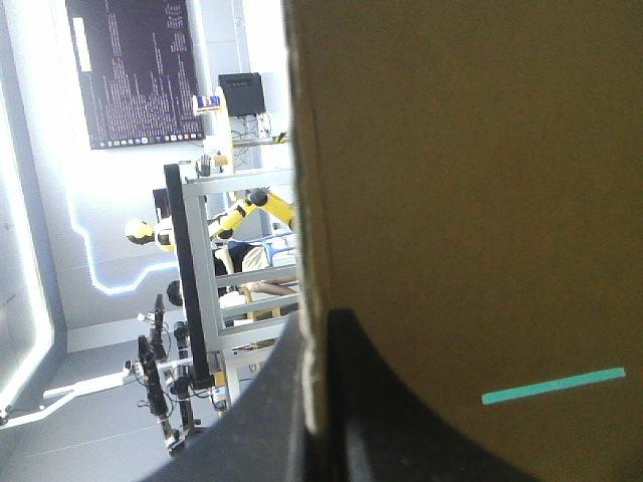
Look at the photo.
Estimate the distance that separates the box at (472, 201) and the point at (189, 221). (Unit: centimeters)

140.7

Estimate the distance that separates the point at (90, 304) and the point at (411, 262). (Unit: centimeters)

499.1

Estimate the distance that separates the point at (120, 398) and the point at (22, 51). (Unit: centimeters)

295.6

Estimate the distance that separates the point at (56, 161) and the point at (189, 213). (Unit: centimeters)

347.6

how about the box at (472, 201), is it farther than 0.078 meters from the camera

Yes

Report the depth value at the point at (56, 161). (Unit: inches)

172.2

